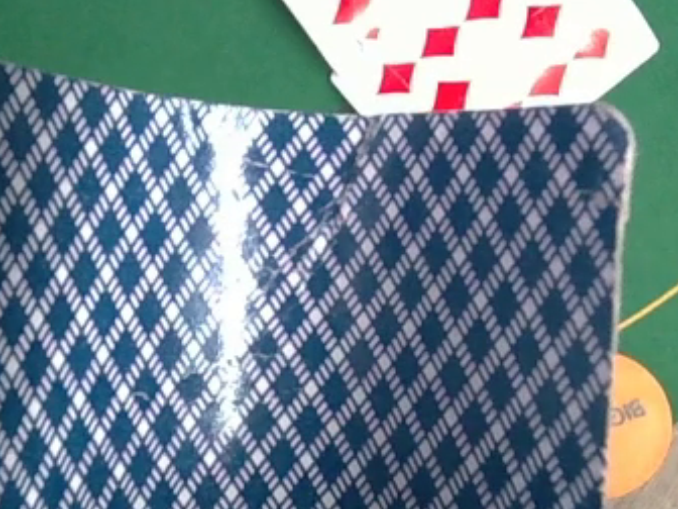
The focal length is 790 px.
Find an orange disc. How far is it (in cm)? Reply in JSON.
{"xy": [638, 402], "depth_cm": 24.8}
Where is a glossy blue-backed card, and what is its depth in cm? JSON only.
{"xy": [267, 368], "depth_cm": 5.8}
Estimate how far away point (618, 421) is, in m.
0.25
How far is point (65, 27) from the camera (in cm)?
26.1
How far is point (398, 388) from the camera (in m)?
0.06
